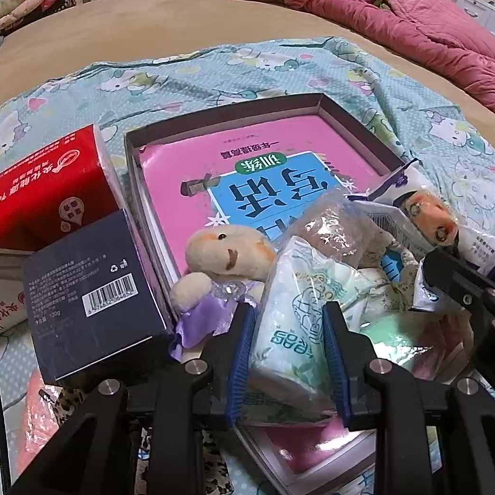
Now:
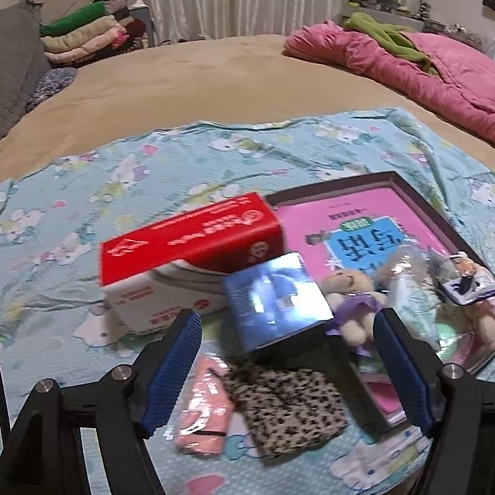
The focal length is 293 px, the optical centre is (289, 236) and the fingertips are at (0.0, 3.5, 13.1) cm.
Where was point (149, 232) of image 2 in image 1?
out of view
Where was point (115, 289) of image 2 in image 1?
out of view
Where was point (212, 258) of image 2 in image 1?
[6, 232]
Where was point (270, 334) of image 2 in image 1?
[64, 360]
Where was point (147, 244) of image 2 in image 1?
out of view
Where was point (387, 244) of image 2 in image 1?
[306, 190]
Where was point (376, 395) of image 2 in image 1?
[273, 444]
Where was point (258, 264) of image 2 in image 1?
[72, 233]
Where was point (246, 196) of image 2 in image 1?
[75, 131]
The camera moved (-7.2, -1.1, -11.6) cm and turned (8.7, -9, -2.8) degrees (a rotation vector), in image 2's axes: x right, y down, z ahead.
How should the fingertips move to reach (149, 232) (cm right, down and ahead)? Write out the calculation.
In image 1: out of view, so can't triangulate
Depth by eye ≈ 25.6 cm
Right of the camera ≈ -13.4 cm
Down from the camera ≈ -0.3 cm
Offset = (right, down, depth) - fingertips = (-13.4, -0.3, 25.6) - (0.0, 3.5, 13.1) = (-13.4, -3.8, 12.5) cm
Would the fingertips close on that exact spot? no
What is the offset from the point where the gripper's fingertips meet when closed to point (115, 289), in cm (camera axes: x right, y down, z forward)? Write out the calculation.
In image 1: out of view, so can't triangulate
Depth by eye ≈ 21.4 cm
Right of the camera ≈ -14.8 cm
Down from the camera ≈ 4.6 cm
Offset = (right, down, depth) - fingertips = (-14.8, 4.6, 21.4) - (0.0, 3.5, 13.1) = (-14.8, 1.1, 8.3) cm
Would the fingertips close on that exact spot? no
